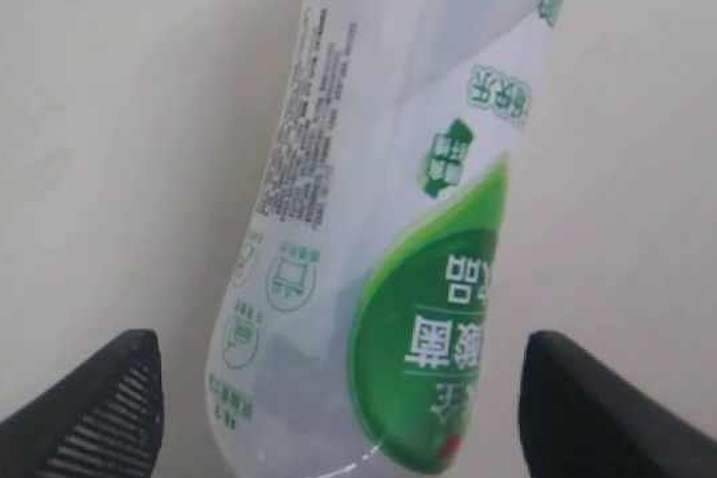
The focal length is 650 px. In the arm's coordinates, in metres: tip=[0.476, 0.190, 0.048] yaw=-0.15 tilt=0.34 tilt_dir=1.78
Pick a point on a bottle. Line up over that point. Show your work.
Bottle: at (381, 237)
Going straight down, the gripper lands at: (350, 369)
Offset right in the image ≈ 0.005 m
Offset up in the image ≈ 0.026 m
Image right, in the arm's axes = (cos(yaw), sin(yaw)) = (cos(-0.15), sin(-0.15)) = (0.989, -0.149)
Image up, in the arm's axes = (-sin(yaw), cos(yaw)) = (0.149, 0.989)
Move = offset right * image right + offset up * image up = 0.005 * (0.989, -0.149) + 0.026 * (0.149, 0.989) = (0.009, 0.025) m
New position = tip + move = (0.476, 0.190) + (0.009, 0.025) = (0.485, 0.215) m
Distance to move = sqrt(0.009^2 + 0.025^2) = 0.027 m
Lined up already (within 0.02 m)? 0.027 >= 0.02, so no
